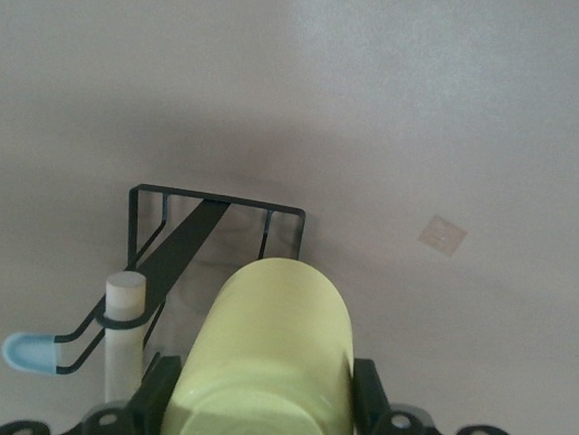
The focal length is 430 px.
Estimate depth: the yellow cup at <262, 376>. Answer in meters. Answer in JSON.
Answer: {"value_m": 0.113}
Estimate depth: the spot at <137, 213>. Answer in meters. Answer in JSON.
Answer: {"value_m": 0.332}
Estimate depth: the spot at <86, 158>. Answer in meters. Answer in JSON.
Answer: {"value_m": 0.322}
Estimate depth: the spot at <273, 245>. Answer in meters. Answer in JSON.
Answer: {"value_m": 0.331}
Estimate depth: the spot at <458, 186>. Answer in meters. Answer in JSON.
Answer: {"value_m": 0.307}
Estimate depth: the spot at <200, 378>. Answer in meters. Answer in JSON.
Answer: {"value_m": 0.117}
